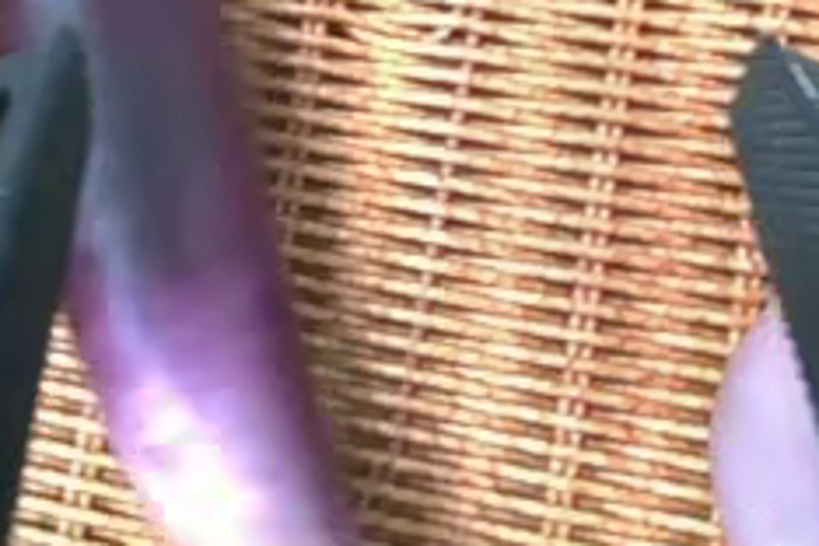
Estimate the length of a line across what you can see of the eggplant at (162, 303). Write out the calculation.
Actual span ~ 3.5 cm
Edges: (73, 327), (280, 272)
Span in the image = sqrt((280 - 73)**2 + (327 - 272)**2) = 214 px
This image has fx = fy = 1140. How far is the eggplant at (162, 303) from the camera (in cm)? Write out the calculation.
Depth = focal length * actual span / span in the image = 1140 * 3.5 / 214 = 18.6 cm
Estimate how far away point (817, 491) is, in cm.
16.1
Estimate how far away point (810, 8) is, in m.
0.219
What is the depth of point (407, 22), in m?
0.226
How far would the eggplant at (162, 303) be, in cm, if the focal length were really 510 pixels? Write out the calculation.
Depth = focal length * actual span / span in the image = 510 * 3.5 / 214 = 8.3 cm
